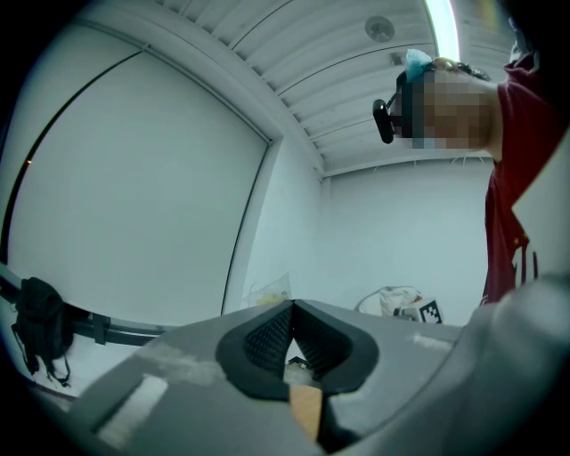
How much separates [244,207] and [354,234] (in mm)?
1321

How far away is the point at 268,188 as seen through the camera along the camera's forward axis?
113.8cm

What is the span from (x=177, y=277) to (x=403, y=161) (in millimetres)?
2627

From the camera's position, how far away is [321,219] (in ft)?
6.16

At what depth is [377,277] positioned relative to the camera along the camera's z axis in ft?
4.16

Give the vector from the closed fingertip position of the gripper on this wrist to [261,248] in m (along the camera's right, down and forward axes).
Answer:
(-0.212, 0.097, 0.938)

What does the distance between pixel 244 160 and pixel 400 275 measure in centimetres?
198.2

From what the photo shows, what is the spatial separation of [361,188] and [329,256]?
1052 millimetres

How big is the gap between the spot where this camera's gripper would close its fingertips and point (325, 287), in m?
1.66

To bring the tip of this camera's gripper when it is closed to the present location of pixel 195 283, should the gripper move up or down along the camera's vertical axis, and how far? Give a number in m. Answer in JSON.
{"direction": "down", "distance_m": 0.332}

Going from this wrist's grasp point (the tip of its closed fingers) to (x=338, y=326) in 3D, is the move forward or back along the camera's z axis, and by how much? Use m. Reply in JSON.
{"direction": "back", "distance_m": 0.045}

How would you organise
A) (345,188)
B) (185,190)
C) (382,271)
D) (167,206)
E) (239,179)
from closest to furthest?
(167,206), (185,190), (239,179), (382,271), (345,188)

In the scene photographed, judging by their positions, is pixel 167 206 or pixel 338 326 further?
pixel 167 206

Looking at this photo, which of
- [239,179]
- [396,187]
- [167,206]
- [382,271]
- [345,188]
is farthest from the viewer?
[345,188]

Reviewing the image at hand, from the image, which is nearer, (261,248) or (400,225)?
(261,248)

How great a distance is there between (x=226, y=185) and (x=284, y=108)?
3.729 ft

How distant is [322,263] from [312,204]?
2.575 feet

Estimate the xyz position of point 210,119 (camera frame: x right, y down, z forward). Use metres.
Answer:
(-0.664, -0.951, 0.878)

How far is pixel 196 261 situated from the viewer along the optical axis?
82.6cm

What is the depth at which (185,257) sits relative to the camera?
0.77 meters

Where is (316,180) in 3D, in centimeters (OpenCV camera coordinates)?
(43.5, -72.3, 189.2)

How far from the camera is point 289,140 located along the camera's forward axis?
1411mm

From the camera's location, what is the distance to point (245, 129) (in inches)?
46.20

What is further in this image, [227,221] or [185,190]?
[227,221]

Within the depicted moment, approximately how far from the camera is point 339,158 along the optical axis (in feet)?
6.00

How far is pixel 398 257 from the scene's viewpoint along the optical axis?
1.20 m

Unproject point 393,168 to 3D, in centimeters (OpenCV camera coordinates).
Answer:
(149.5, -85.4, 150.9)
